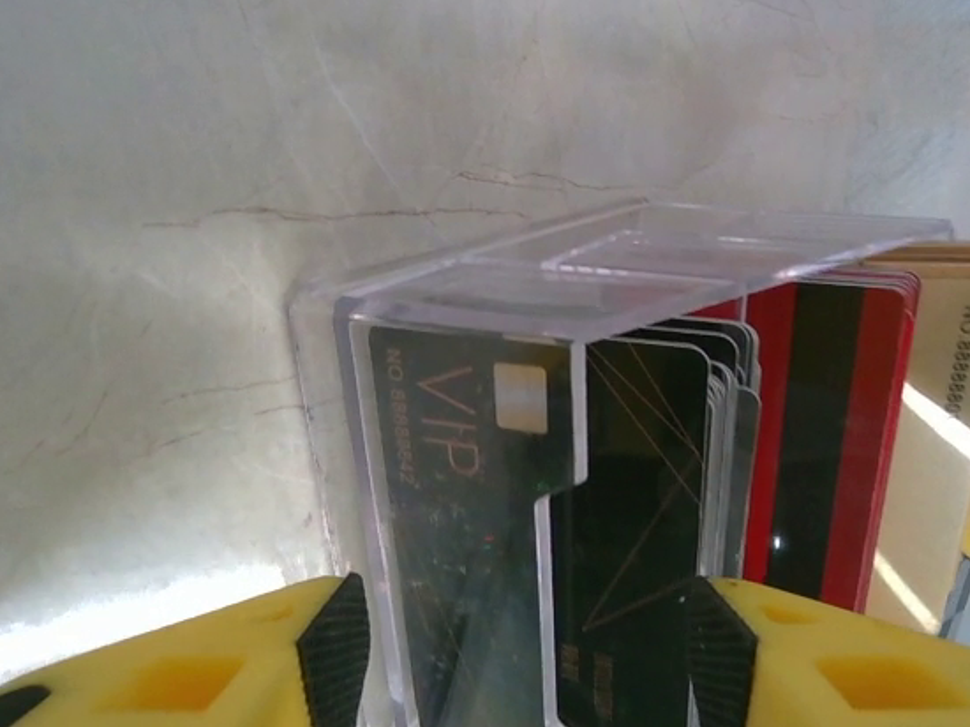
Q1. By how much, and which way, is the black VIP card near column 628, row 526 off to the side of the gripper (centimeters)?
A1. Roughly 1.6 cm to the right for the black VIP card near column 628, row 526.

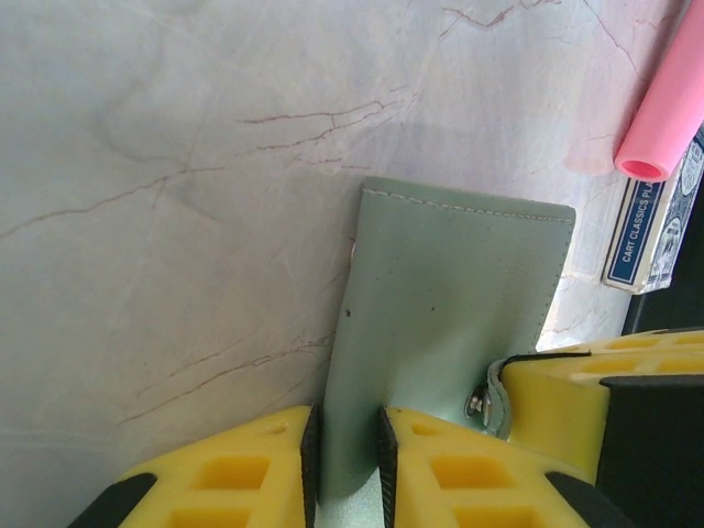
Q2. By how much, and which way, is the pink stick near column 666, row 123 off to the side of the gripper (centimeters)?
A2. Roughly 13.2 cm to the right for the pink stick near column 666, row 123.

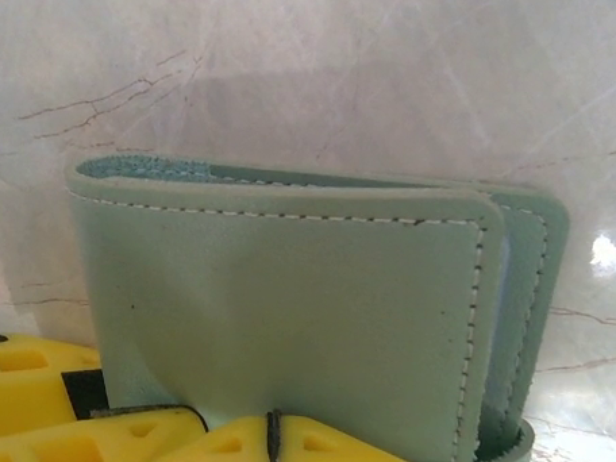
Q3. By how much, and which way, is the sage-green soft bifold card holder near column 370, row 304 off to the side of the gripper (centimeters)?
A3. Roughly 1.4 cm to the right for the sage-green soft bifold card holder near column 370, row 304.

